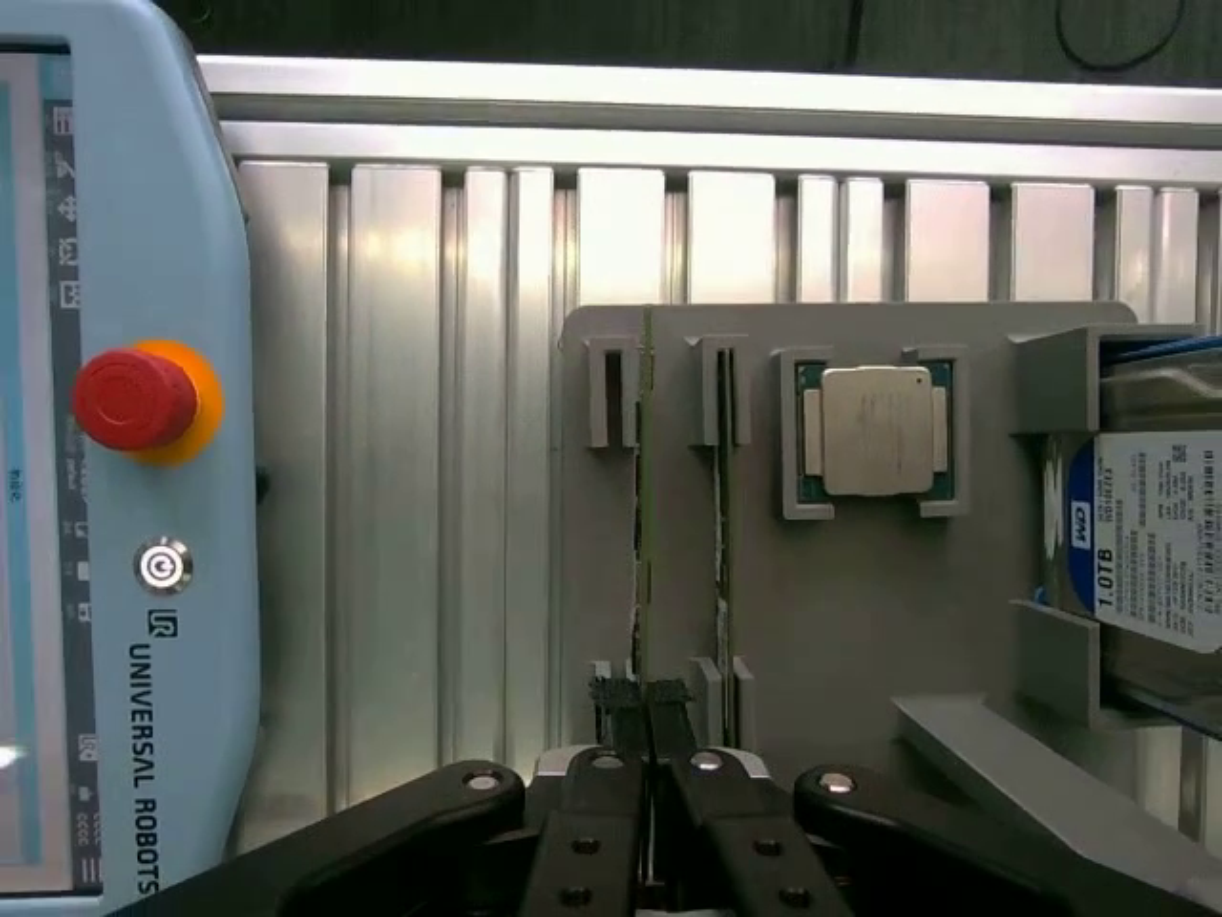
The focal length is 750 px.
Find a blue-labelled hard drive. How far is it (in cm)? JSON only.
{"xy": [1146, 543], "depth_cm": 21.5}
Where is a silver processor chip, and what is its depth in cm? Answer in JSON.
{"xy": [877, 430], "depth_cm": 25.1}
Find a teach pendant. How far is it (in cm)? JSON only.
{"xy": [115, 478], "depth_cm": 22.6}
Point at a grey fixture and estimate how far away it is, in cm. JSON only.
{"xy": [841, 610], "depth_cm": 26.6}
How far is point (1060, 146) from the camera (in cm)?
27.5
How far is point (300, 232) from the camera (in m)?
0.263
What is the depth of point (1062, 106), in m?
0.274
